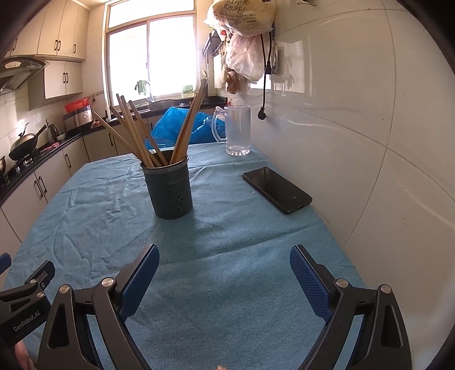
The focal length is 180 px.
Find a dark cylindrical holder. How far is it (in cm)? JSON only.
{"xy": [168, 184], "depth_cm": 26.0}
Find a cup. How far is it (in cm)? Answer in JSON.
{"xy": [237, 116], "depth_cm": 46.7}
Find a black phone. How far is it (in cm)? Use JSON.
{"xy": [281, 193], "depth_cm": 34.1}
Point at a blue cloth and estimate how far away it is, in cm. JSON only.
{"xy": [225, 298], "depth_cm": 17.9}
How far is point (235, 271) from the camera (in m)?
0.21
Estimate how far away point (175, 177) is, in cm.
26.0
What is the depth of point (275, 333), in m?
0.14
